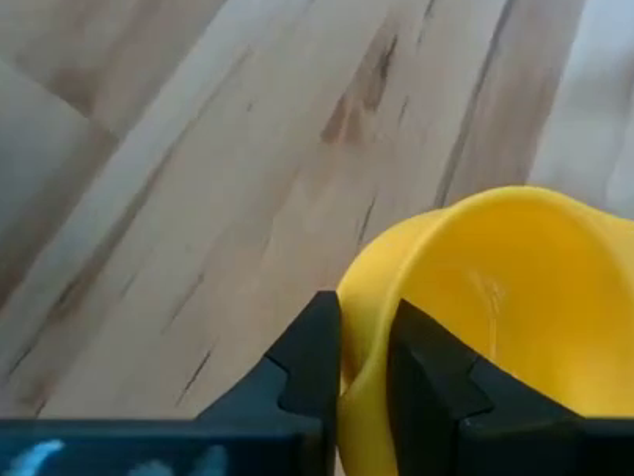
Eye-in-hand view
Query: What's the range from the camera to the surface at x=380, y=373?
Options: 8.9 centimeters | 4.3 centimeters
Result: 8.9 centimeters
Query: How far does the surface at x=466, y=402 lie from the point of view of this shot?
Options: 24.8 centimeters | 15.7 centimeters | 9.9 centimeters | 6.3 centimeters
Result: 6.3 centimeters
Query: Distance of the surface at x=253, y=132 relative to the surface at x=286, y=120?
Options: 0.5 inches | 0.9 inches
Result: 0.5 inches
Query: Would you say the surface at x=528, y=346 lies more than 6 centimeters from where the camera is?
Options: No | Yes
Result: Yes
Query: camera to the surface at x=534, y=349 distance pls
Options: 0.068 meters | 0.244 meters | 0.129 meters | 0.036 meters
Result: 0.129 meters
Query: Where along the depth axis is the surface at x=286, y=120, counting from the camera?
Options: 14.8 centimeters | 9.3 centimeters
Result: 14.8 centimeters
